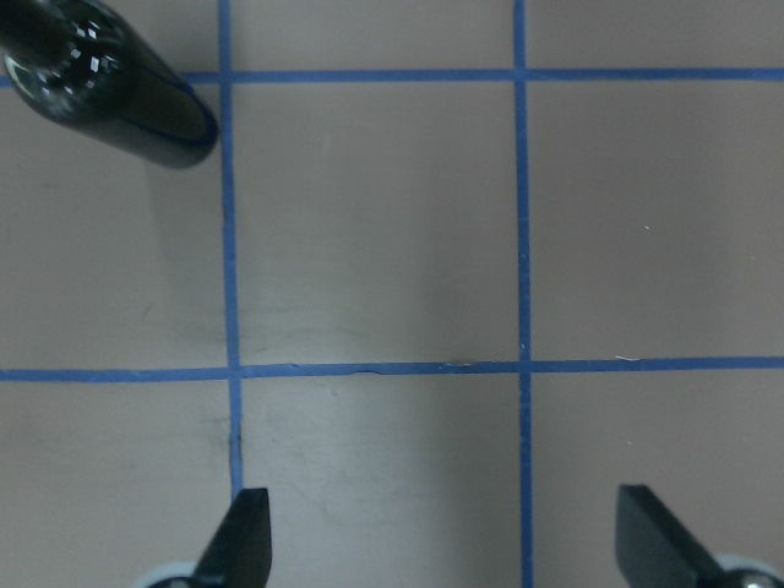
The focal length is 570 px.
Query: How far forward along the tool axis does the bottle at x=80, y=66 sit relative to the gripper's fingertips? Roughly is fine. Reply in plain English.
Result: The axial distance from the jaws to the bottle at x=80, y=66 is 0.15 metres.
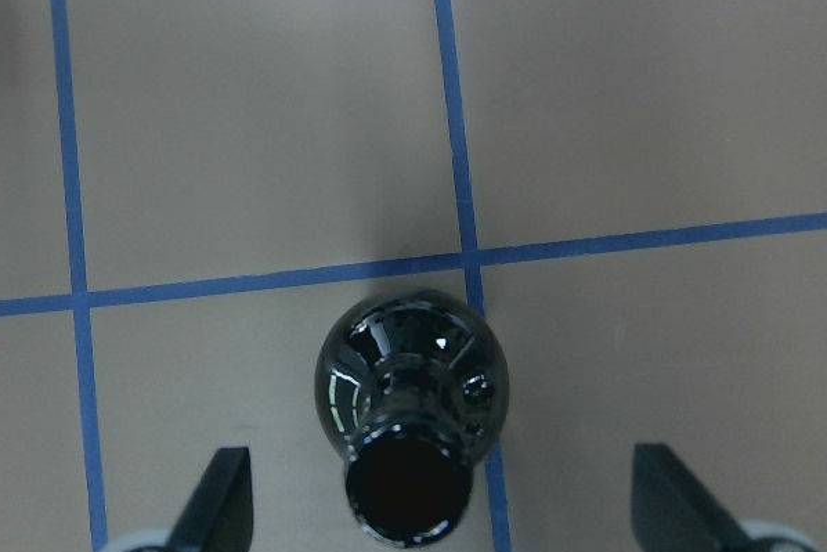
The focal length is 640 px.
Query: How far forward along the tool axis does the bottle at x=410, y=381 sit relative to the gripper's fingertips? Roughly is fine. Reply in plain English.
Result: The axial distance from the jaws to the bottle at x=410, y=381 is 0.02 metres.
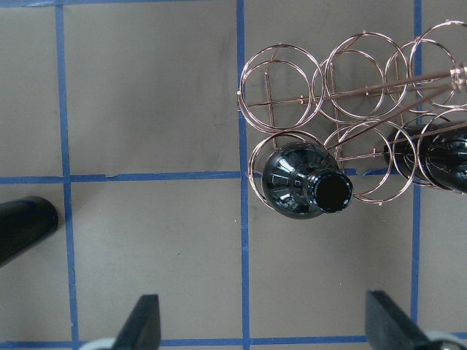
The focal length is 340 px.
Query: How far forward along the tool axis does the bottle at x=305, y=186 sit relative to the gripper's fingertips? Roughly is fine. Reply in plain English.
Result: The axial distance from the jaws to the bottle at x=305, y=186 is 0.07 metres.
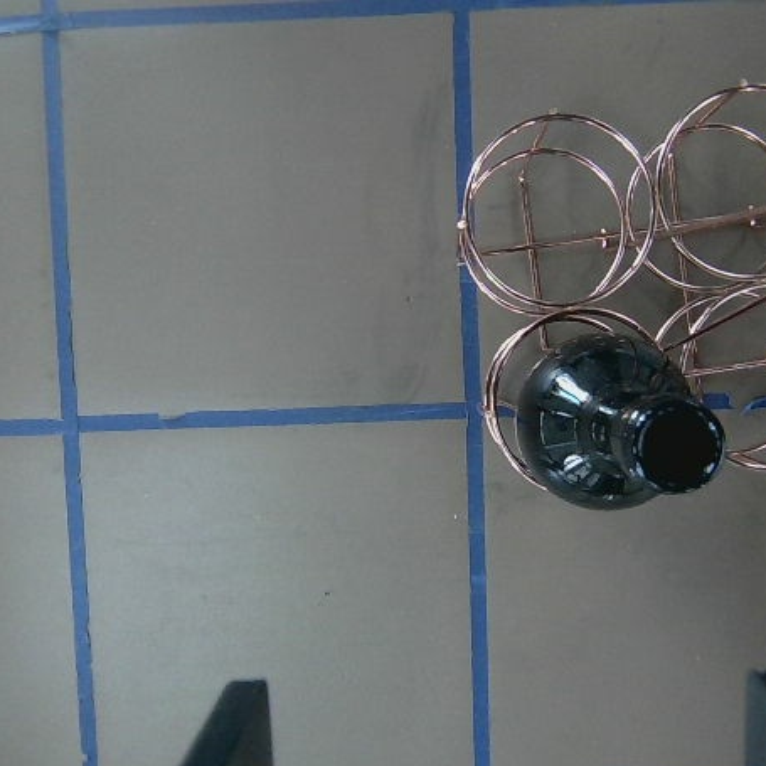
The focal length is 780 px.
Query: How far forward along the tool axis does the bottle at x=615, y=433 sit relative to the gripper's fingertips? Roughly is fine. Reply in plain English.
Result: The axial distance from the jaws to the bottle at x=615, y=433 is 0.09 metres.
